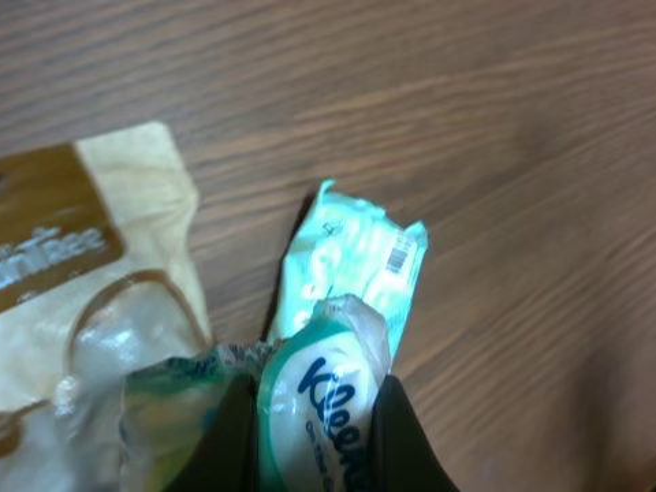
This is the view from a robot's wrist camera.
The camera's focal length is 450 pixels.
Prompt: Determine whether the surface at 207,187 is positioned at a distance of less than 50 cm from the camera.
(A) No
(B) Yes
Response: B

